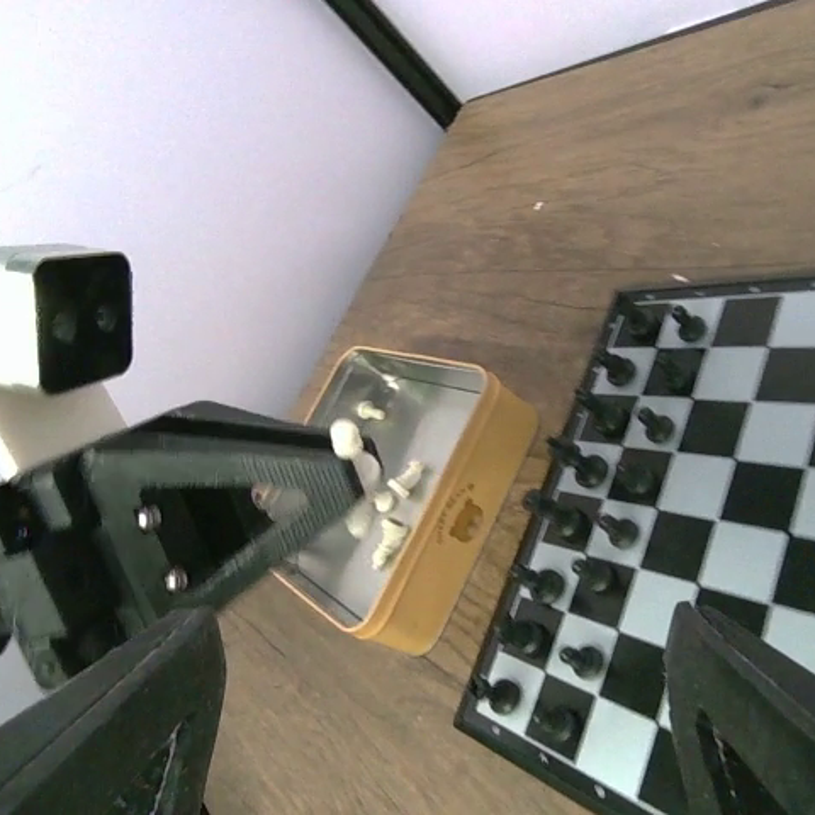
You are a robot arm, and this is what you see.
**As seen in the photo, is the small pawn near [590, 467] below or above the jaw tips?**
above

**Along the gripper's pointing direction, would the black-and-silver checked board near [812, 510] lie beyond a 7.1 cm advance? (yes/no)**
yes

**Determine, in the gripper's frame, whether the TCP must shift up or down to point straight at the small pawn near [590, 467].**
down

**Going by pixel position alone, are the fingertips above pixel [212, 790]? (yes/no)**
yes

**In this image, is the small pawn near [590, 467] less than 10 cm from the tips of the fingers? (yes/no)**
no

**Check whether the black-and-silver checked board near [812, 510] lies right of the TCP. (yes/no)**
yes

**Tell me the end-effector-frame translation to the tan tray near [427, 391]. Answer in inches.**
left 0.5 in, down 5.7 in and forward 16.6 in

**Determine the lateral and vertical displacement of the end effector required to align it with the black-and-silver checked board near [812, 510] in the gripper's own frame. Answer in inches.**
right 6.3 in and down 3.5 in

